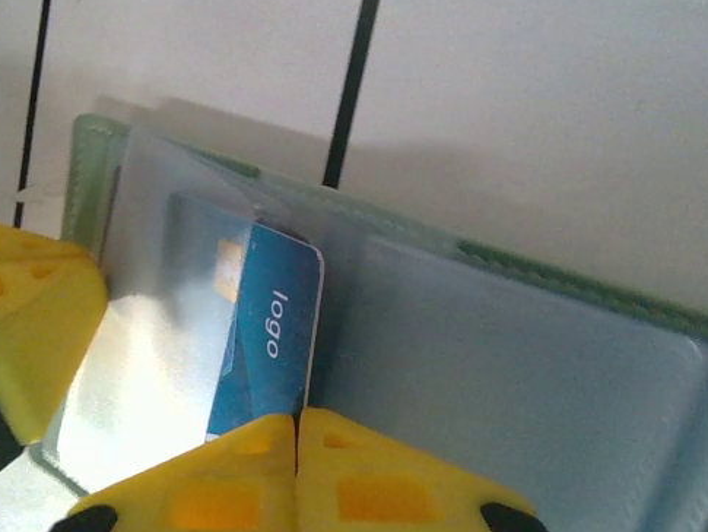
How far sideways must you move the gripper to be aligned with the blue credit card @ <270, 344>? Answer in m.
Answer: Seen from the wrist camera, the blue credit card @ <270, 344> is offset from the fingertips by 0.004 meters left.
Say the move that gets the fingers lined up with the card holder @ <581, 392>. Answer in m.
Answer: Relative to where the gripper currently aims, the card holder @ <581, 392> lies 0.046 meters right and 0.009 meters up.
How far is it, along the gripper's heading, from the fingertips to the blue credit card @ <270, 344>? Answer in m.
Answer: Measured along the approach axis, the fingertips are short of the blue credit card @ <270, 344> by 0.016 meters.
